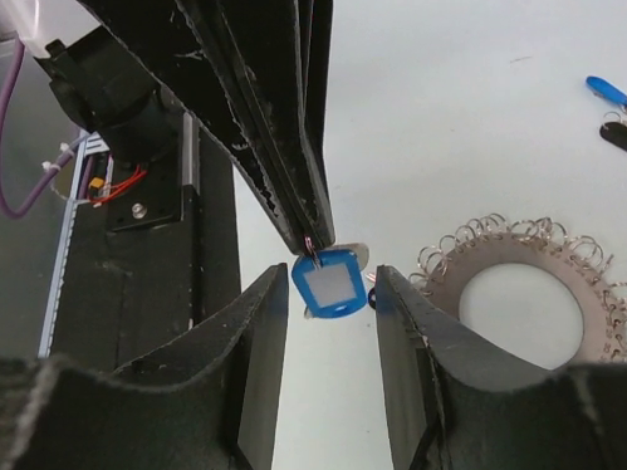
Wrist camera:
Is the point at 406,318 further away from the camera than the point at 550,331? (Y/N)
N

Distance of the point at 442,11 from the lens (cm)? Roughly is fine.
56

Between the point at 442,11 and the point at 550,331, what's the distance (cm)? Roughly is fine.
40

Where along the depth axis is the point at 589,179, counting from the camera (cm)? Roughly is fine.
40

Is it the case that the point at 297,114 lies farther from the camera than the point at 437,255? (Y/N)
N

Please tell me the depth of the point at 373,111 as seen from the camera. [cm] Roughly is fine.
49

